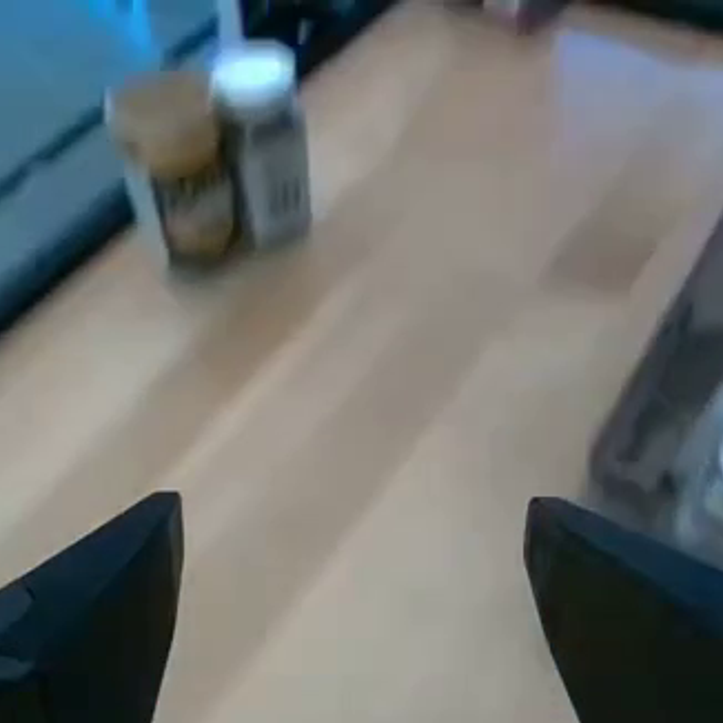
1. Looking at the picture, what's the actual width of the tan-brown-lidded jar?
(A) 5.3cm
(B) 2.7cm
(A)
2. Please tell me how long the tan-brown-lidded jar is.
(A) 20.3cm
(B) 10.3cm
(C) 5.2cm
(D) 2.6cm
(B)
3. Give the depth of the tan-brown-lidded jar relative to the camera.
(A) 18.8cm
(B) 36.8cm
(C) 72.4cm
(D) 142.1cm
(B)
